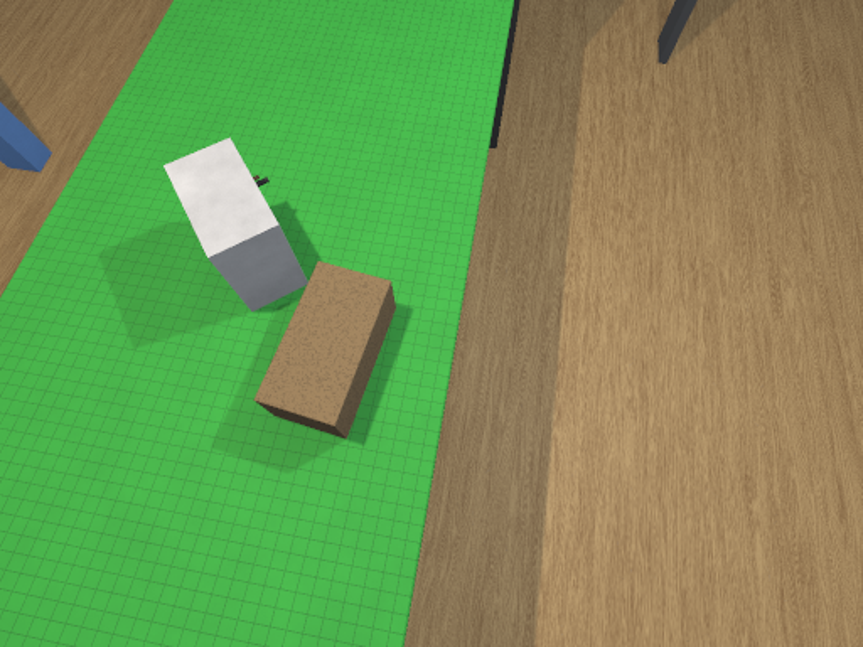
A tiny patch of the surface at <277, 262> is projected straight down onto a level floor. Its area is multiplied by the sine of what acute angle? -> 0°.
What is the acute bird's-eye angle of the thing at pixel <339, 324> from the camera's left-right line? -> 73°.
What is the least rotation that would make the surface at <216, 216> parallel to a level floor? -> 0°.
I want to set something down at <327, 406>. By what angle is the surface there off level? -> 0°.
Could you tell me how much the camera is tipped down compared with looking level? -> 67°.
